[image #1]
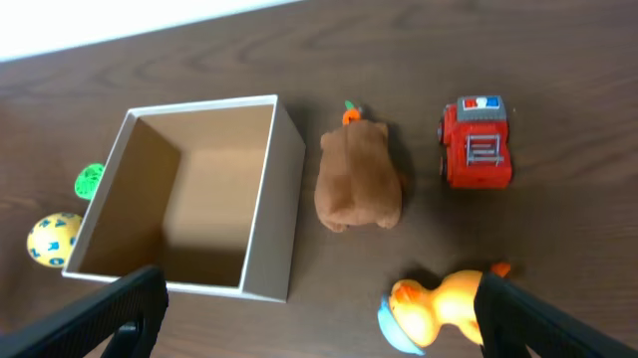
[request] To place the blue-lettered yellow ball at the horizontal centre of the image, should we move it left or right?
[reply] right
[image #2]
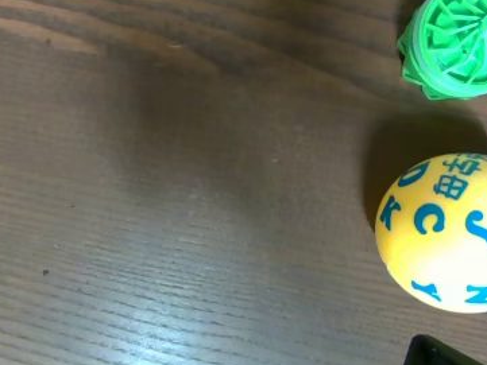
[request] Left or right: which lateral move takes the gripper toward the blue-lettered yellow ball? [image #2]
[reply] right
